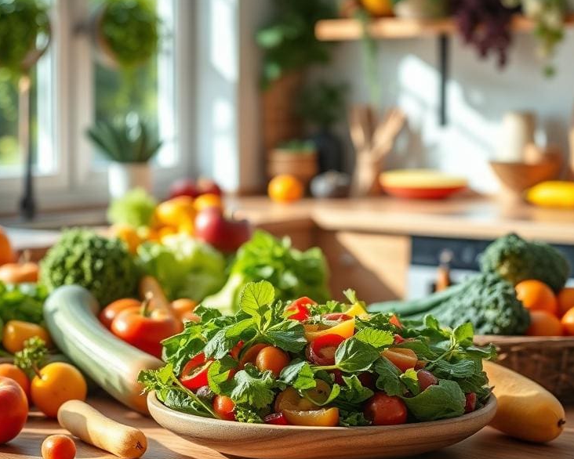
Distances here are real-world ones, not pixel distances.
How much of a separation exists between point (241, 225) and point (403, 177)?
1.79 meters

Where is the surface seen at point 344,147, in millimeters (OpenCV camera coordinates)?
(240, -341, 4741)

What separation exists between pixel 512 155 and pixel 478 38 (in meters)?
0.47

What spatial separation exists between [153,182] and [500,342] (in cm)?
303

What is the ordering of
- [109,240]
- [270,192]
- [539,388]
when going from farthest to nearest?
1. [270,192]
2. [109,240]
3. [539,388]

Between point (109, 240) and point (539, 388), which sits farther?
point (109, 240)

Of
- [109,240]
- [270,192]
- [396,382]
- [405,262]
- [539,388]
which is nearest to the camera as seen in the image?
[396,382]

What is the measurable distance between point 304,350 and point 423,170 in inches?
134

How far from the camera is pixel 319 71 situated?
4773 millimetres

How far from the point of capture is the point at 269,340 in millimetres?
1206

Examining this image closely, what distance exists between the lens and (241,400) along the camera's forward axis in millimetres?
1172

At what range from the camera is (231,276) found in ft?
6.71

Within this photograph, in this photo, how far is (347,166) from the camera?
4727 millimetres

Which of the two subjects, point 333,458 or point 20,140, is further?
point 20,140

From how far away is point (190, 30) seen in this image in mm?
4552

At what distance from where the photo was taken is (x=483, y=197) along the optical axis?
4.38m

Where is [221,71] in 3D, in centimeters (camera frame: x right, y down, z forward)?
(-26, -63, 450)

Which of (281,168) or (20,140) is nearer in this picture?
(20,140)

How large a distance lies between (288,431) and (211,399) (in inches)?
4.4

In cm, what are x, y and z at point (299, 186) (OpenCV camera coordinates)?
(5, -16, 424)

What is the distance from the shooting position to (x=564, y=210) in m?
3.84

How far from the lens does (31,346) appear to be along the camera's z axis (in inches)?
60.7

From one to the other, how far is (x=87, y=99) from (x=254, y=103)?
0.75 metres
